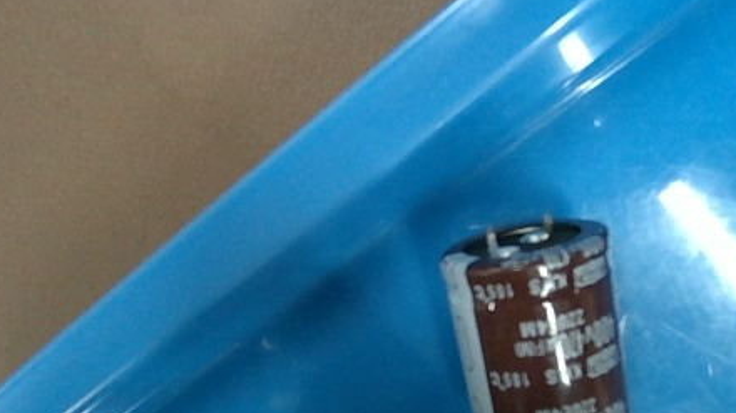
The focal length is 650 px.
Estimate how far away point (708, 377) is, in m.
0.135
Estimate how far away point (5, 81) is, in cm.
13.9
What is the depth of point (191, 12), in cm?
12.9
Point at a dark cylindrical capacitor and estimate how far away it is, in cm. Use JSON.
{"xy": [531, 290], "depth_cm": 10.6}
